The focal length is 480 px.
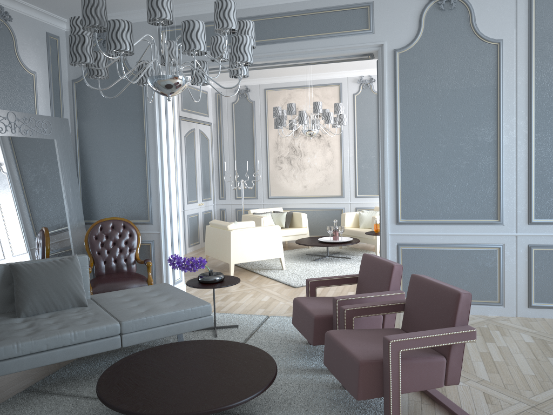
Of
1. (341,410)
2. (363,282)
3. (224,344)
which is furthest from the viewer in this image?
(363,282)

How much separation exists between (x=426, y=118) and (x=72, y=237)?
337 centimetres

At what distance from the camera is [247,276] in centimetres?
559

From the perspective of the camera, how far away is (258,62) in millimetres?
4265

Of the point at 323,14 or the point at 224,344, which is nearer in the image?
the point at 224,344

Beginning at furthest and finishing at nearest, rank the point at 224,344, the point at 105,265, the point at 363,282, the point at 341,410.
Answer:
the point at 105,265
the point at 363,282
the point at 224,344
the point at 341,410

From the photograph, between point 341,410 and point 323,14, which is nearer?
point 341,410

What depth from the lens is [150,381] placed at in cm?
229

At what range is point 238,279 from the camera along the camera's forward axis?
3710 millimetres

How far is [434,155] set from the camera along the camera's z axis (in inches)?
154

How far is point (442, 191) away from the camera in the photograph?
3901 millimetres

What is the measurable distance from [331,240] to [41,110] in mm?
3876

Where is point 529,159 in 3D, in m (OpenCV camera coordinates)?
(1.96, -0.31, 3.71)

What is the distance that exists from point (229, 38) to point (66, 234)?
2.36m

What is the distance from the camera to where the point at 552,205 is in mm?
3695

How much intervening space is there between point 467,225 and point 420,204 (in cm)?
40

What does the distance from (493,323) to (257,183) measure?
5.03 m

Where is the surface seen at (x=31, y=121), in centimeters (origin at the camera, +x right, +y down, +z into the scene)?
(-216, -68, 421)

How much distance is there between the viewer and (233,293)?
484cm

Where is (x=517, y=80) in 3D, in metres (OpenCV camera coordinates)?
(1.86, -0.92, 3.70)

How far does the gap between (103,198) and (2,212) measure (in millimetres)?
1052

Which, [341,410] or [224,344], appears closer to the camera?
[341,410]

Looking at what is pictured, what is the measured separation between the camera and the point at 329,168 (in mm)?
7792
